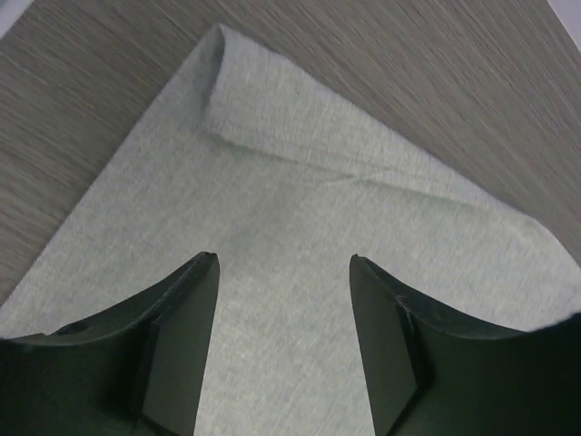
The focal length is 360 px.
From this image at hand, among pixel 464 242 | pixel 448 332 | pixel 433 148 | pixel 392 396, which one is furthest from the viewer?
pixel 464 242

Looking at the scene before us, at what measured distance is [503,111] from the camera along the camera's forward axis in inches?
10.98

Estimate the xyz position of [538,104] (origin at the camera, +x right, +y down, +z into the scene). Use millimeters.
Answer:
(205, -96, 292)

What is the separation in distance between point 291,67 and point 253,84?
2.7 centimetres

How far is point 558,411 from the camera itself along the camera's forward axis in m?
0.04

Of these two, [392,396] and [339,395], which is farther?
[339,395]

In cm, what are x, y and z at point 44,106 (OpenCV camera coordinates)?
(-12.2, -5.6, 17.3)

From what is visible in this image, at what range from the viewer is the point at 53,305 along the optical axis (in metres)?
0.18

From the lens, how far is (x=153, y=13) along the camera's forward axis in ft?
0.61

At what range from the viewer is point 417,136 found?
252 millimetres

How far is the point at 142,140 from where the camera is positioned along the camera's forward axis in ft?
0.62

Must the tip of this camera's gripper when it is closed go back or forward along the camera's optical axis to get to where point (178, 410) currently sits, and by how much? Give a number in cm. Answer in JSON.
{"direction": "back", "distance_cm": 5.4}

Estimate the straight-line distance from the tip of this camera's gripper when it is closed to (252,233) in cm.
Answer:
7.2

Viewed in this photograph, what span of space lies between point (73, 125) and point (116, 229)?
0.06m

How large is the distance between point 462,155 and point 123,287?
0.818 feet

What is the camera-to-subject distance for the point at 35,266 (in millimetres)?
179

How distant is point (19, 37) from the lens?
16.7cm

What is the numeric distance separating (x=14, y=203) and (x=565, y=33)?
410 mm

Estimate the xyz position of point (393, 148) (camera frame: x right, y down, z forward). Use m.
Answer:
(0.071, -0.049, 0.246)

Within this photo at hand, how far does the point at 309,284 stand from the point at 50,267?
0.15 m

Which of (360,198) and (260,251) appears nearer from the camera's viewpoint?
(260,251)

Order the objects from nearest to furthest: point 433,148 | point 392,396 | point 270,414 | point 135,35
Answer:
point 392,396
point 135,35
point 270,414
point 433,148

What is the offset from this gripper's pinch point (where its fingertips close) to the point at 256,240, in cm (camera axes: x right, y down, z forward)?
(-1.8, -0.6, 7.0)

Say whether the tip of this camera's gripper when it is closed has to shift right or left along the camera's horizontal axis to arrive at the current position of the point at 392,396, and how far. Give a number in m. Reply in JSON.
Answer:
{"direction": "right", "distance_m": 0.029}

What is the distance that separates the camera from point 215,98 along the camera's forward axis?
7.92 inches

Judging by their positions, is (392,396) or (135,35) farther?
(135,35)

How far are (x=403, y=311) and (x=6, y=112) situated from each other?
0.20 metres
